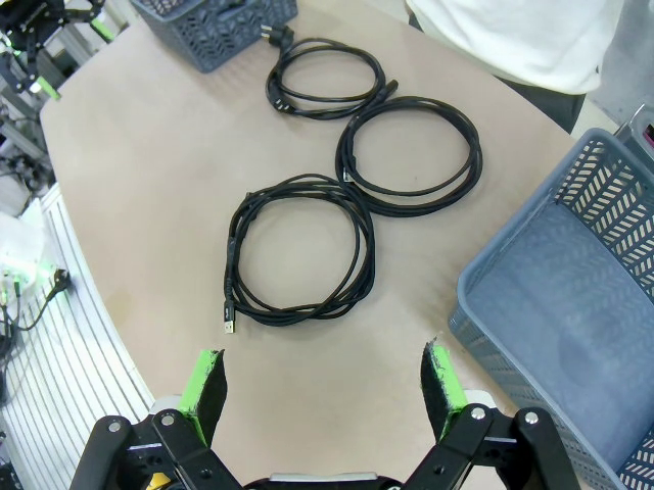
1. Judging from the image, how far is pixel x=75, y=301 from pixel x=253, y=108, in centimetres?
I'd say 51.1 centimetres.
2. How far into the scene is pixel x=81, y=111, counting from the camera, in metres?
I'd say 0.569 metres.
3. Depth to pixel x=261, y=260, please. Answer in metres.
The camera is 0.405 metres from pixel x=261, y=260.
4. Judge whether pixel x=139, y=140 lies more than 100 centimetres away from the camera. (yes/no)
No.
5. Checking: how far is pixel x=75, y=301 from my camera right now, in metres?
About 0.608 metres from the camera.
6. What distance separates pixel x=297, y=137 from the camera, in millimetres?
I'd estimate 451 millimetres.
